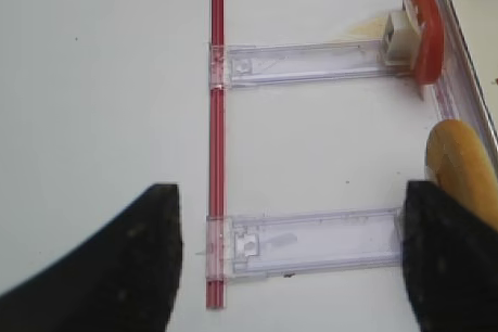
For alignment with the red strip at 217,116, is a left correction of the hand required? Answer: Yes.
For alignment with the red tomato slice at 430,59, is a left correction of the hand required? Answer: No.
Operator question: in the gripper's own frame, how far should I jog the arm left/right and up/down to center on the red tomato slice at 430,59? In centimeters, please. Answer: Right: 9.5 cm, then down: 3.7 cm.
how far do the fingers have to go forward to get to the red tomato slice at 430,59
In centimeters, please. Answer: Roughly 23.8 cm.
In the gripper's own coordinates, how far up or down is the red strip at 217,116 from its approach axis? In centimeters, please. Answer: Down: 8.4 cm.
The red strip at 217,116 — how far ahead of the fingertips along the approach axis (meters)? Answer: Roughly 0.251 m.
